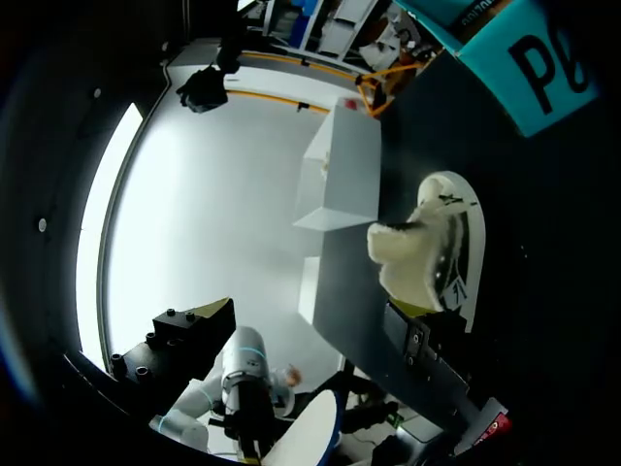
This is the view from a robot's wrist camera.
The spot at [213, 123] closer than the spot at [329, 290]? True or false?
false

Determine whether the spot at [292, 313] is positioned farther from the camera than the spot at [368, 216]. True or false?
true

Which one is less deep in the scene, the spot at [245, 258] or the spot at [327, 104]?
the spot at [245, 258]

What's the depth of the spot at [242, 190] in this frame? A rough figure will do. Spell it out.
one hundred sixty-four centimetres

